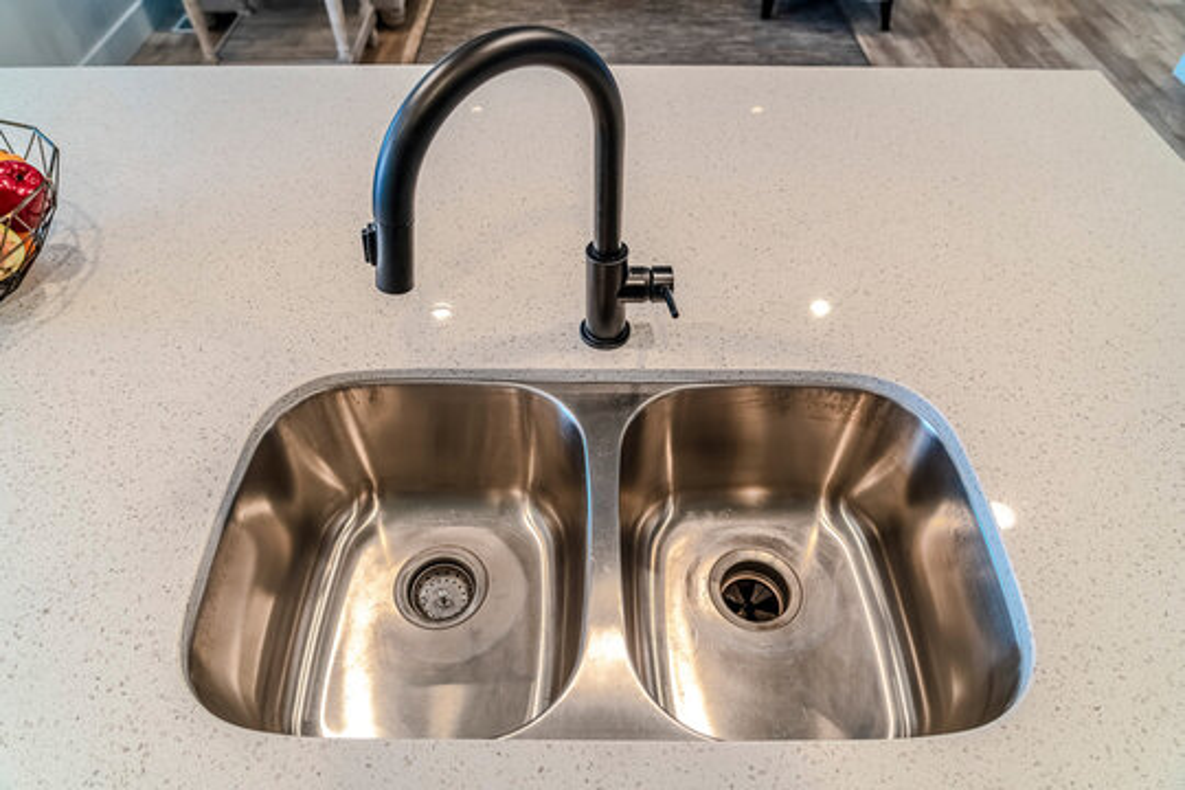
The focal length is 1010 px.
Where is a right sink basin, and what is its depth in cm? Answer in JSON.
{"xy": [808, 569], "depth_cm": 110.2}
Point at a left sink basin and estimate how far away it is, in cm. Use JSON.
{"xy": [398, 567], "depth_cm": 110.4}
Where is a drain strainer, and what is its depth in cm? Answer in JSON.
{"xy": [439, 587], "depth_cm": 109.3}
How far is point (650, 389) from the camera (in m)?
1.04
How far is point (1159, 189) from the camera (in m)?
1.24
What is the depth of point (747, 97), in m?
1.40
